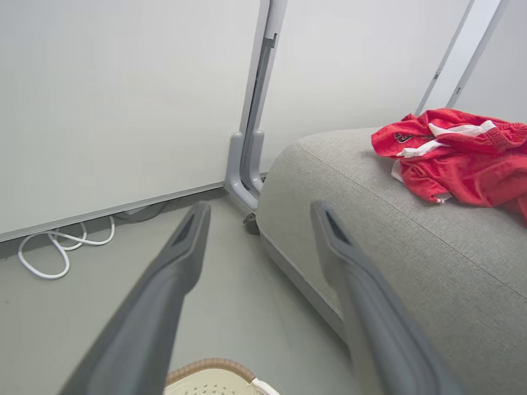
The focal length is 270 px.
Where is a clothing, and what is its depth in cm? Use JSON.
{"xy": [473, 170], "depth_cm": 37.7}
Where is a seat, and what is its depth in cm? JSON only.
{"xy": [467, 285], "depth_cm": 31.5}
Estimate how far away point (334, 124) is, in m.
1.04
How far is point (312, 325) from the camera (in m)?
0.58
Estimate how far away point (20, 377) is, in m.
0.39
